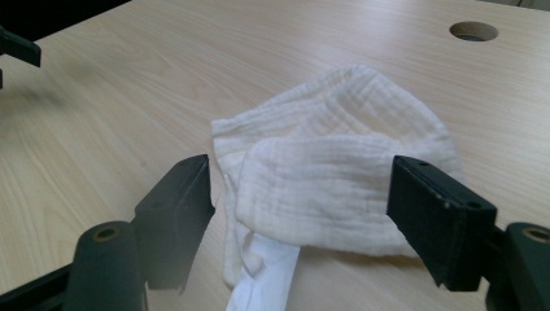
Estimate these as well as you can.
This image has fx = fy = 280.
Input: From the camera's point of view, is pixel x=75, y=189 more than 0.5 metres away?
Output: Nope.
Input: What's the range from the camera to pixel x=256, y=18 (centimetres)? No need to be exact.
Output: 42 centimetres.
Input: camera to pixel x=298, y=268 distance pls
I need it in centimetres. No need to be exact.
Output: 17 centimetres.
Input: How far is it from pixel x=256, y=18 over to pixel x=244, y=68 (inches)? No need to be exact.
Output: 5 inches.
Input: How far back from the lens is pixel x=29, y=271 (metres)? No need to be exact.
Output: 0.19 metres.
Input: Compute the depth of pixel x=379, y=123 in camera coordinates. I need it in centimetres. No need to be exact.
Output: 19 centimetres.
